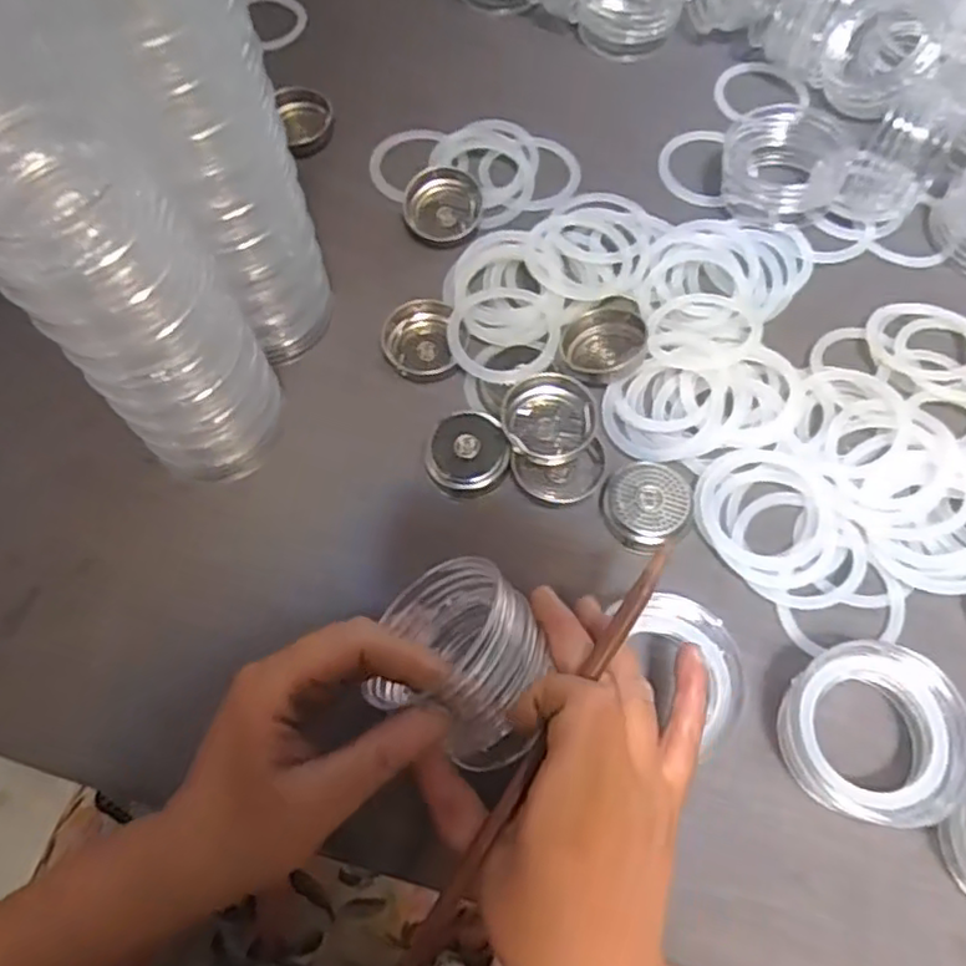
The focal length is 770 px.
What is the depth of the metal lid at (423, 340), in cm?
40.4
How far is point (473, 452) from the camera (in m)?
0.372
